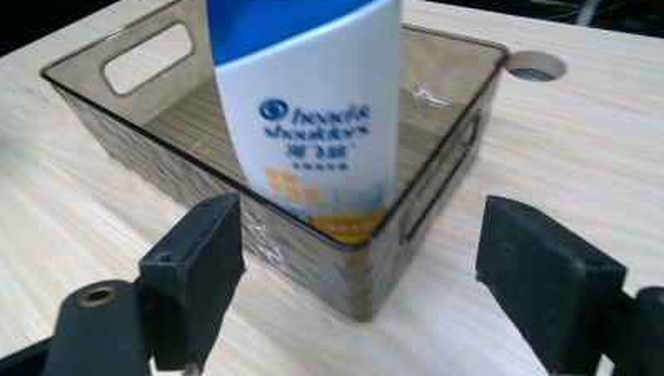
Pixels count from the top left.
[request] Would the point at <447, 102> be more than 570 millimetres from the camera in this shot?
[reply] Nope.
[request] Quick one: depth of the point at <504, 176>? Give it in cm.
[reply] 24.0 centimetres.
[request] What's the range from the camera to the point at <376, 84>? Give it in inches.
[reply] 3.9 inches.
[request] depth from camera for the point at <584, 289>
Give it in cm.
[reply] 6.5 centimetres.
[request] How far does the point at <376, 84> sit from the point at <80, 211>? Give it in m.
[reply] 0.255 metres.
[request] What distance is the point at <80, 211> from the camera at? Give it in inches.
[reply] 10.2 inches.
